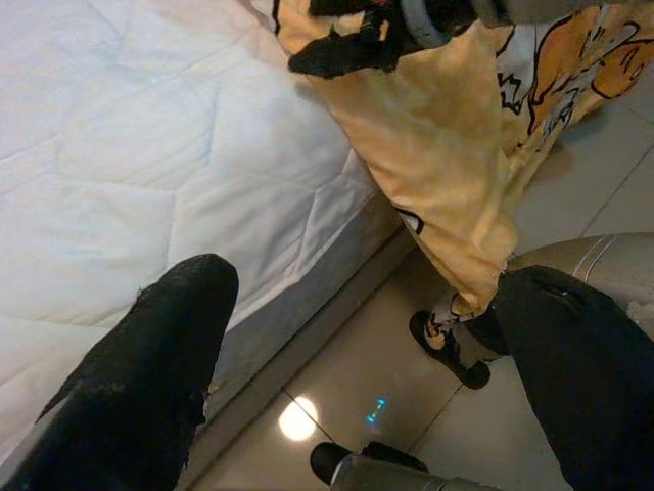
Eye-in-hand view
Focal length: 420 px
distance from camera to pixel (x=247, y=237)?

33.3 cm

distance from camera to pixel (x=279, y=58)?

34.1 cm

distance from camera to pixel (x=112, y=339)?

6.8 cm

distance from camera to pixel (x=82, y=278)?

29.1 cm

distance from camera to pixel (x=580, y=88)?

64.9 cm

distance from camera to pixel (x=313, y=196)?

35.7 cm

